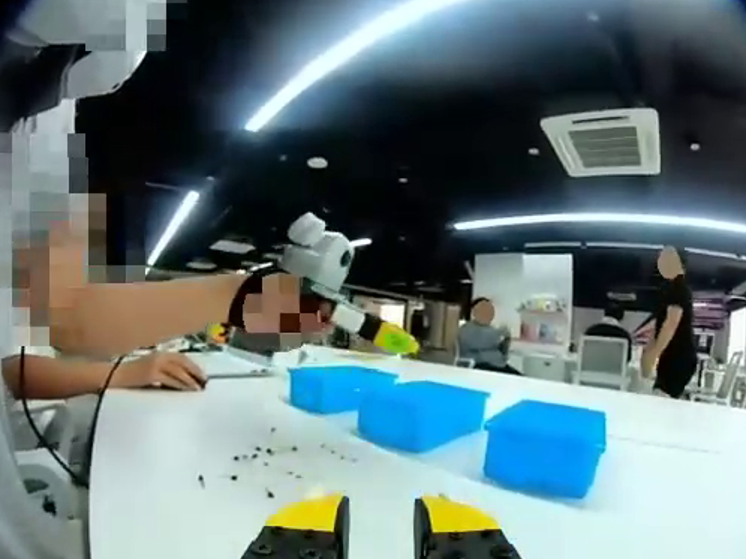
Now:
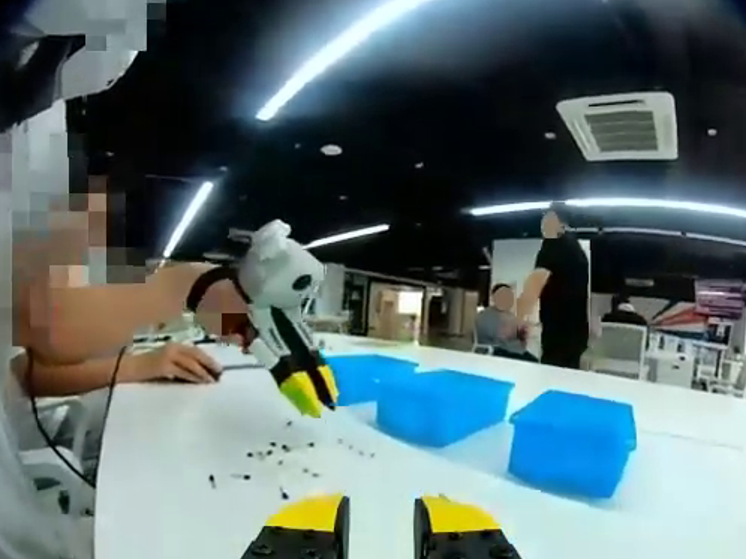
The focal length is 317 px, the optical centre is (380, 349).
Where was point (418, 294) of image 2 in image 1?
[400, 307]
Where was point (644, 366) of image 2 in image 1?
[626, 377]
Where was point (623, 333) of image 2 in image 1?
[605, 346]
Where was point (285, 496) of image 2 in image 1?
[271, 496]
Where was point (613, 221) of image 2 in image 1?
[595, 235]
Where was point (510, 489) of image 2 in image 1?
[487, 491]
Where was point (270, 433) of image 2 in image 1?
[255, 439]
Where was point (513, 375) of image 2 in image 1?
[490, 386]
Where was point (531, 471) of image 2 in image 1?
[506, 474]
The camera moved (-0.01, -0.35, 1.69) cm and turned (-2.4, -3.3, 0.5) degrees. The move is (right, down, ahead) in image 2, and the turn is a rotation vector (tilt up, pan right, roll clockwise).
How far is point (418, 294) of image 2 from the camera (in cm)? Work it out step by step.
Match in image 1: (400, 307)
Lens distortion: small
Without the rotation = (400, 307) rotated by (2.4, 3.3, -0.5) degrees = (418, 293)
Parallax in y = 293 − 294 = -1 px, too small to triangulate
Depth ≈ 477.4 cm
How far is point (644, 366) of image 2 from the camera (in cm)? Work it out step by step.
Match in image 1: (626, 377)
Lens distortion: too large to triangulate
Depth ≈ 185.9 cm
